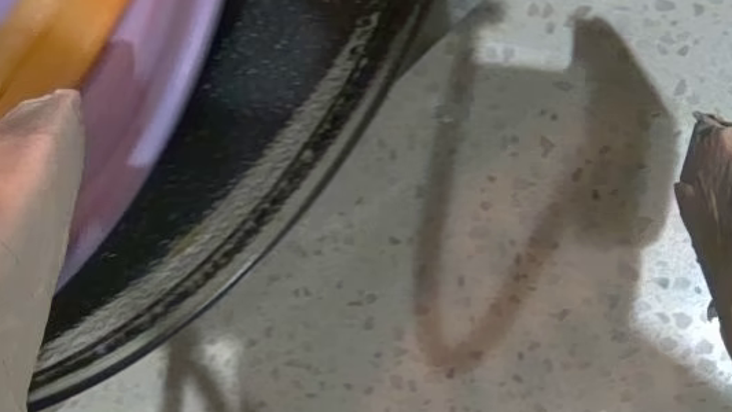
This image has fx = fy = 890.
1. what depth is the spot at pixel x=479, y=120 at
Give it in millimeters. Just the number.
194
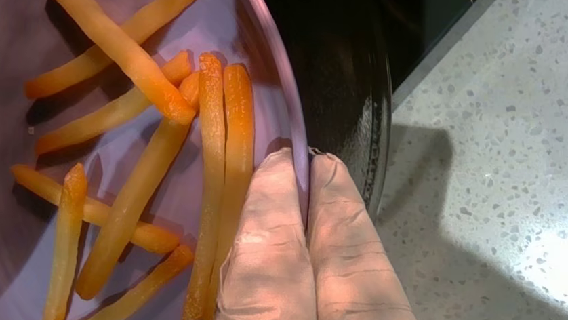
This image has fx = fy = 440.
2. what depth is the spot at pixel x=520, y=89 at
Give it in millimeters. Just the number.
205
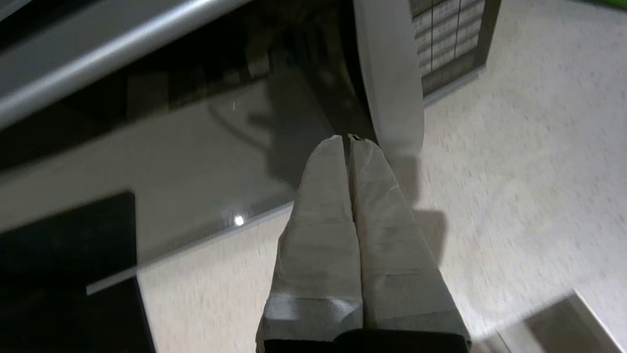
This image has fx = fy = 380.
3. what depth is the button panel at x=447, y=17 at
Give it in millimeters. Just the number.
281
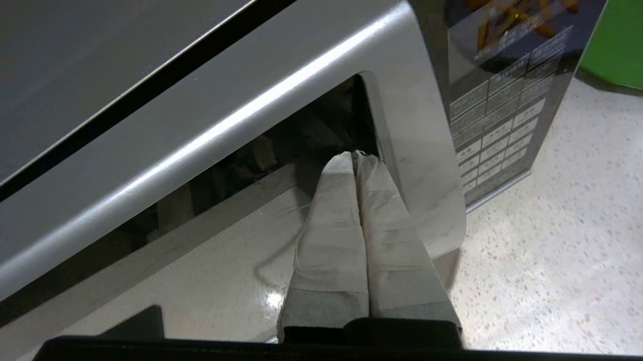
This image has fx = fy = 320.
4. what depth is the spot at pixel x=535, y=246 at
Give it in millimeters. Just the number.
281
